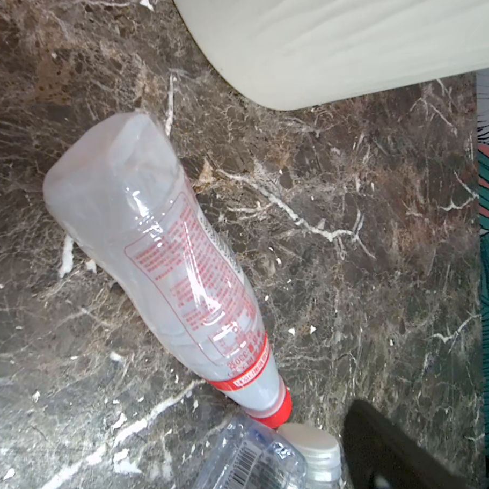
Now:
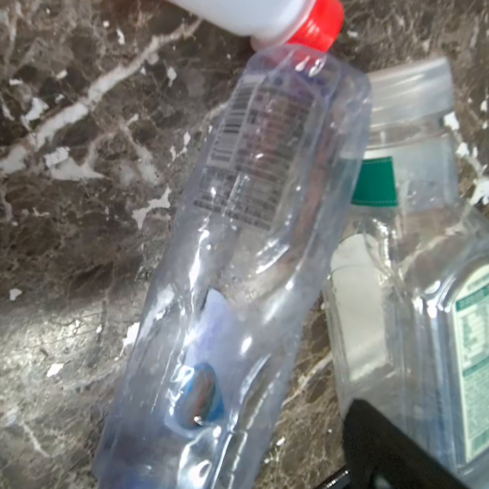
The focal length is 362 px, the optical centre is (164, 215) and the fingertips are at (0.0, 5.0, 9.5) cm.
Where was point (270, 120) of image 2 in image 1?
[262, 485]
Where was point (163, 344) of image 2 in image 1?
out of view
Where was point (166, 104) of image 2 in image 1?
[188, 424]
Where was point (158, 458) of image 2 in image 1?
out of view
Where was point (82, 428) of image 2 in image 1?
out of view
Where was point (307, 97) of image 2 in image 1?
[281, 474]
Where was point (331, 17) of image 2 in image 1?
[288, 405]
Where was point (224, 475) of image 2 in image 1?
out of view
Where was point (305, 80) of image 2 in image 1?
[279, 461]
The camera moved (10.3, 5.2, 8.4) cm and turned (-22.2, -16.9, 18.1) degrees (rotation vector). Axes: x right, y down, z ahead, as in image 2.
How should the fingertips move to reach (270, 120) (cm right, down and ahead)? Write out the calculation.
In image 1: (262, 485)
Lens distortion: small, but non-square pixels can throw off triangulation
Estimated depth ≈ 10.8 cm
Right of the camera = (x − centre x) × depth / focal length = (270 − 164) × 10.8 / 362 = 3.2 cm
Down from the camera = (y − centre y) × depth / focal length = (120 − 215) × 10.8 / 362 = -2.8 cm
From the fingertips = (right, down, depth) − fingertips = (3.2, -2.8, 10.8) − (0.0, 5.0, 9.5) = (3.2, -7.8, 1.3) cm
If I closed now, would that point be between the fingertips? no
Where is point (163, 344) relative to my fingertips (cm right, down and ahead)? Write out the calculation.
In image 1: out of view, so can't triangulate
Estimated depth ≈ 11.8 cm
Right of the camera ≈ 0.0 cm
Down from the camera ≈ 3.9 cm
From the fingertips = (right, down, depth) − fingertips = (0.0, 3.9, 11.8) − (0.0, 5.0, 9.5) = (0.0, -1.1, 2.3) cm
If I closed now, would that point be between the fingertips? no
